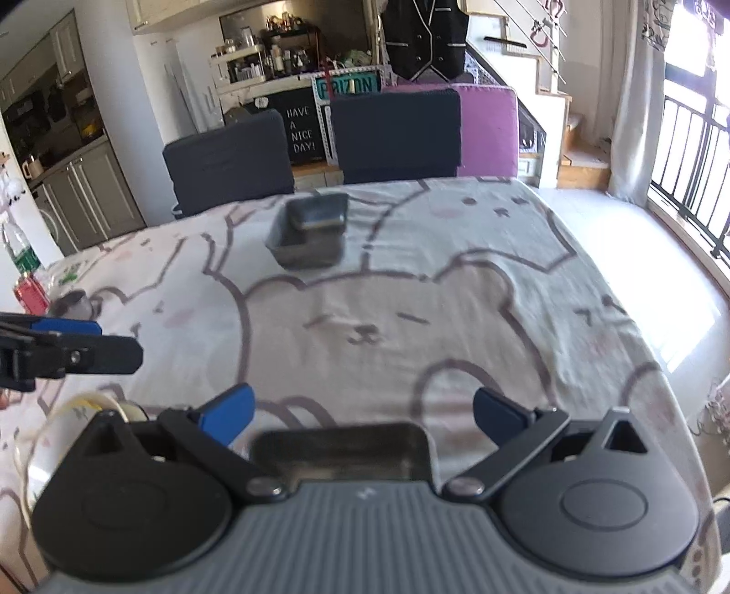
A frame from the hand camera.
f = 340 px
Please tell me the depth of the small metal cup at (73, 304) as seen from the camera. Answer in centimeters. 42.9 centimeters.
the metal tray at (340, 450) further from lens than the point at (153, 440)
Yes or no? Yes.
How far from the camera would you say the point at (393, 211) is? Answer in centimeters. 51.7 centimeters.
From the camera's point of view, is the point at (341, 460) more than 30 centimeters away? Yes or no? No.
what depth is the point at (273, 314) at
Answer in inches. 15.4 inches.
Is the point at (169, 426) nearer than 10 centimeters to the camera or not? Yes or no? Yes.
